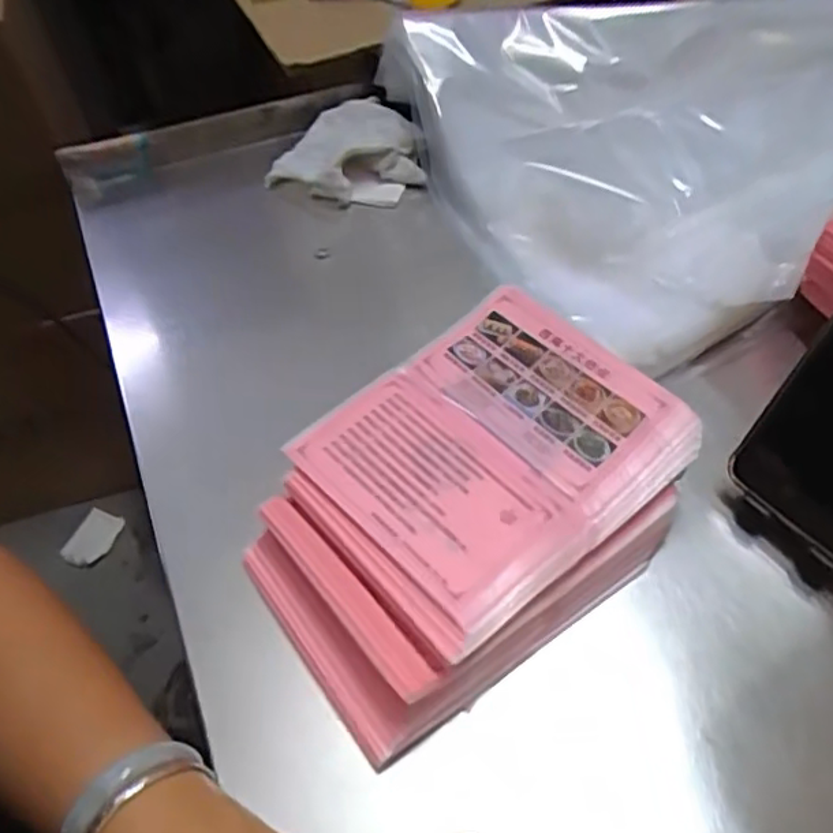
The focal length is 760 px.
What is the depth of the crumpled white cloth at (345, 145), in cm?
58.4
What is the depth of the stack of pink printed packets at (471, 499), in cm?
37.2
